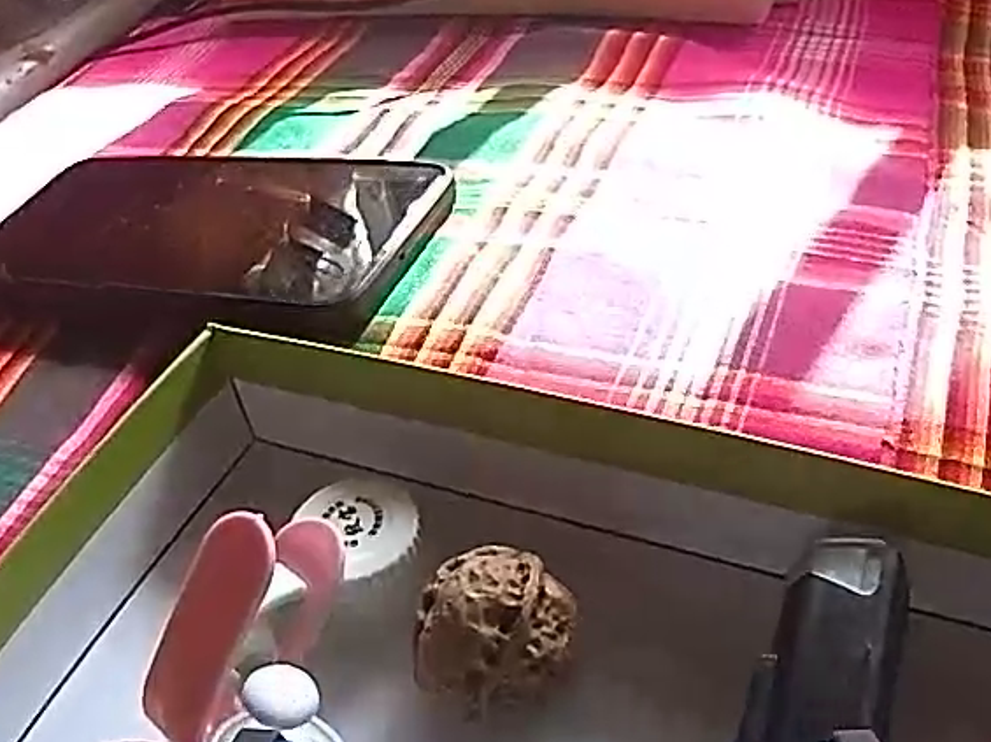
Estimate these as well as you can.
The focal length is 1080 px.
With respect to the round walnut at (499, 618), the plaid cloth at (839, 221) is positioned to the right in the frame.
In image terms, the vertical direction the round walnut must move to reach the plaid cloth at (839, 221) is up.
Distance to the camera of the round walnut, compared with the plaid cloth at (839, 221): closer.
